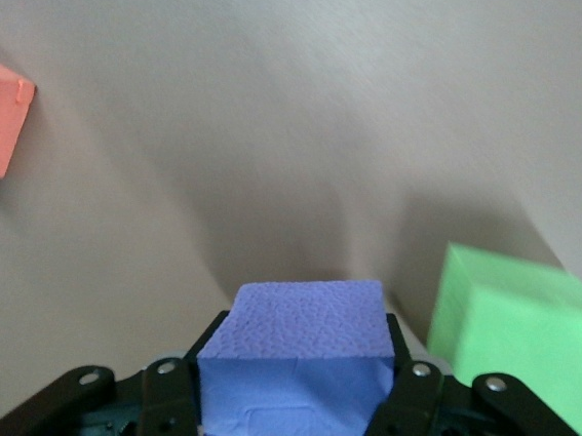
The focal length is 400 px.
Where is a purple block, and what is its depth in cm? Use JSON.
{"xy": [298, 361], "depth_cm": 11.6}
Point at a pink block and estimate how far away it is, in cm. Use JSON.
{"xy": [16, 89], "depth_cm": 21.0}
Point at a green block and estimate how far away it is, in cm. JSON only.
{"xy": [520, 318], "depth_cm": 14.7}
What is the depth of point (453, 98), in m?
0.194
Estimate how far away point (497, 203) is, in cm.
20.0
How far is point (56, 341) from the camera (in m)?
0.243
